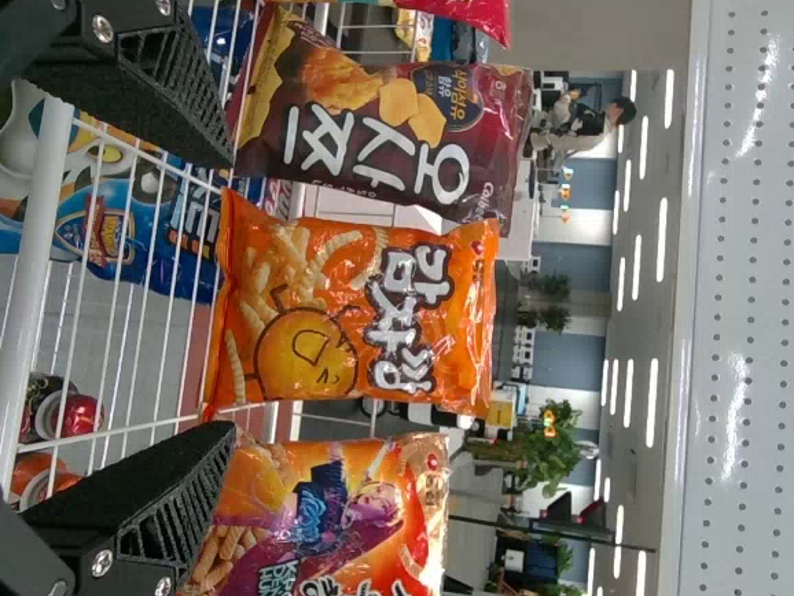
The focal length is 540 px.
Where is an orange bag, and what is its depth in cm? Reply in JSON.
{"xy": [334, 309], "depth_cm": 40.4}
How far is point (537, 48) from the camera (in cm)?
220.7
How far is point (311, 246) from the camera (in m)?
0.40
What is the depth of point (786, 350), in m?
0.41
